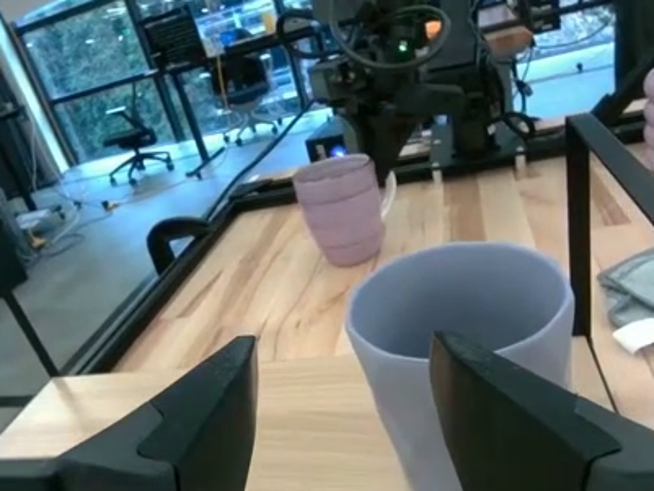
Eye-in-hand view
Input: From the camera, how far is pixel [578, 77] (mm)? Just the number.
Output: 3988
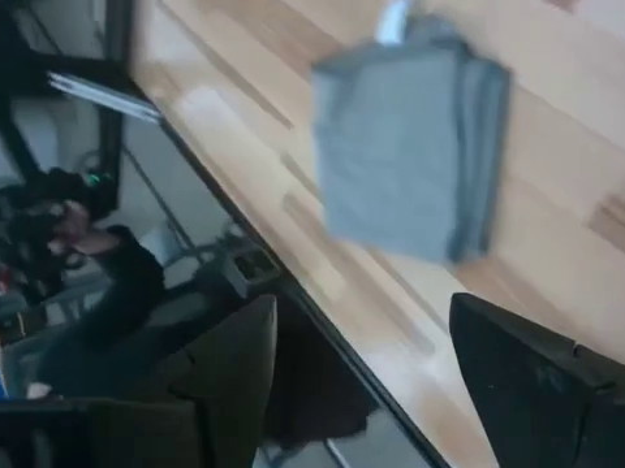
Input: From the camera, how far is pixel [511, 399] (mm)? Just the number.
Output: 77
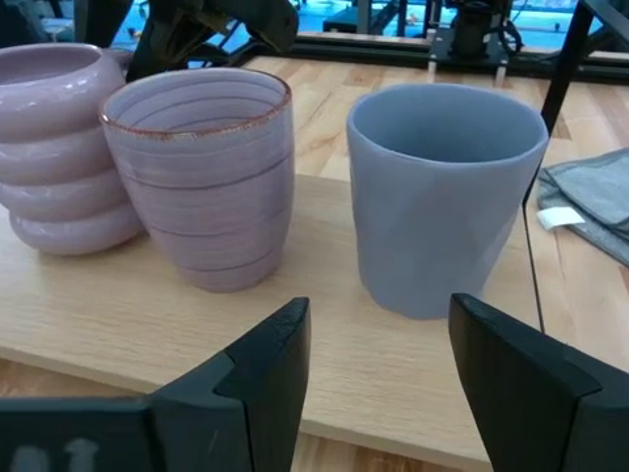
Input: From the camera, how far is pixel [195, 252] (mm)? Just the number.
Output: 222
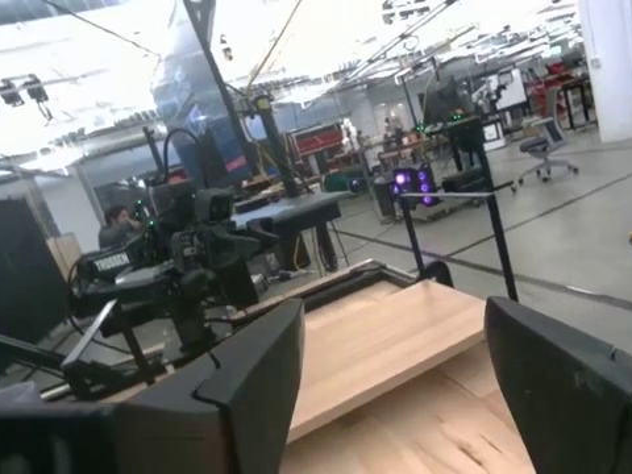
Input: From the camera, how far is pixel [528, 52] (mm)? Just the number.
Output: 4927
